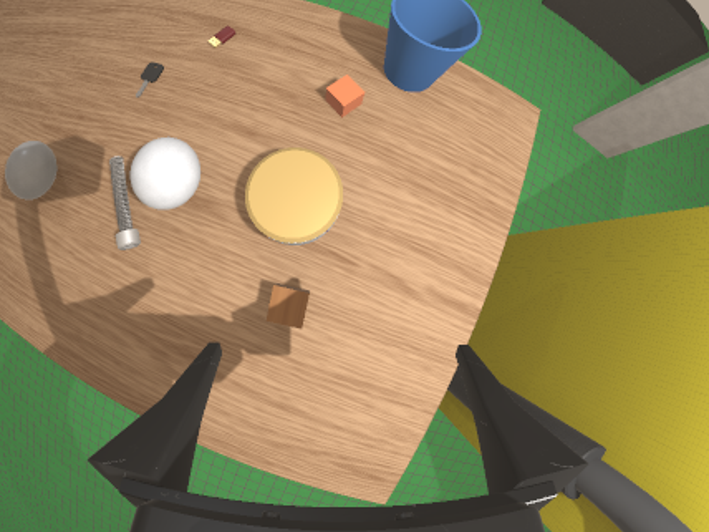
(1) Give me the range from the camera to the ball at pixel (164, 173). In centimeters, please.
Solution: About 23.9 centimeters
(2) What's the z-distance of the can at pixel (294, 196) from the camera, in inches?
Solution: About 11.0 inches
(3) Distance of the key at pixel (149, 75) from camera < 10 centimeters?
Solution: No
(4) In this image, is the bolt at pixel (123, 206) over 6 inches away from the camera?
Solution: Yes
